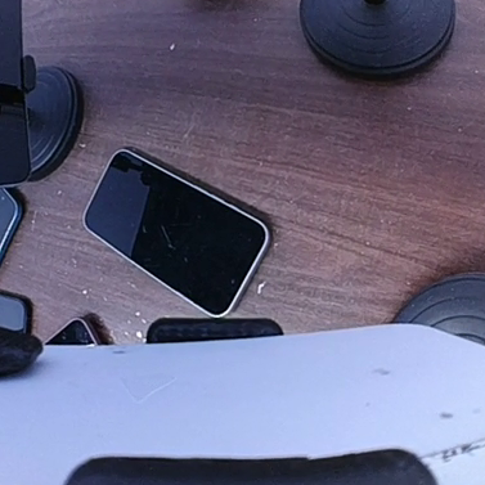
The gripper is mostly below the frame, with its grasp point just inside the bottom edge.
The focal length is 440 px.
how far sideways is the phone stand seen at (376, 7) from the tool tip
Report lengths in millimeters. Estimate: 92 mm to the right.
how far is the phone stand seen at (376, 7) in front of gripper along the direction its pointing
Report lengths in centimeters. About 24 cm along the axis.
